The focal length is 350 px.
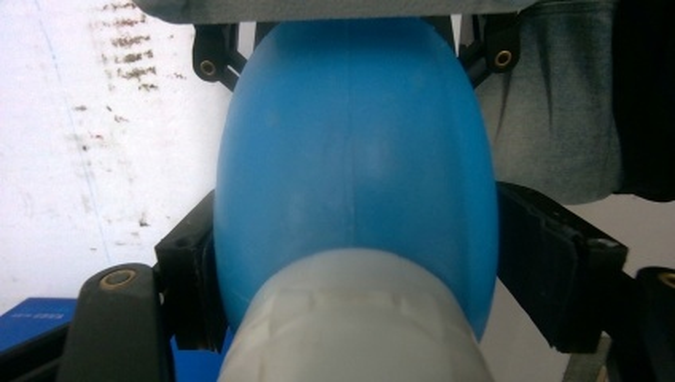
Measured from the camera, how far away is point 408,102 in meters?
0.067

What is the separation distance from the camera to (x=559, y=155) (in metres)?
0.361

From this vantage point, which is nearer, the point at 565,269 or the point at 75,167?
the point at 565,269

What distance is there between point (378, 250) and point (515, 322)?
123.0 cm

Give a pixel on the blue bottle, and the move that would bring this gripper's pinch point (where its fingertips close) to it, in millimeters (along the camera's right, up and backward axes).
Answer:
(355, 159), offset (-6, 13, 50)

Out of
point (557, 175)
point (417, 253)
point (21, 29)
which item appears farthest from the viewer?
point (557, 175)

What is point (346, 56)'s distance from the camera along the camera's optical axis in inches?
2.68

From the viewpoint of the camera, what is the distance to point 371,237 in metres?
0.064

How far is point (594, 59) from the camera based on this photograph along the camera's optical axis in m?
0.325

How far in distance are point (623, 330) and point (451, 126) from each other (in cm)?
5.2

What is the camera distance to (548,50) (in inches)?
13.66

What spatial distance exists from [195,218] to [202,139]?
20.6 centimetres

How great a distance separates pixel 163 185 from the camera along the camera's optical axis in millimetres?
288

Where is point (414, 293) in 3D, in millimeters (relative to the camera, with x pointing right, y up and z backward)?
(13, -17, -56)

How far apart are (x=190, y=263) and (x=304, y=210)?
28mm

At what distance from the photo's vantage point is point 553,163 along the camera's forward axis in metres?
0.366

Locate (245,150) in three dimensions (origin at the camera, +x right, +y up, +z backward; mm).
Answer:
(-18, 8, -68)

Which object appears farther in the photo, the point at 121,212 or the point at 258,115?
the point at 121,212
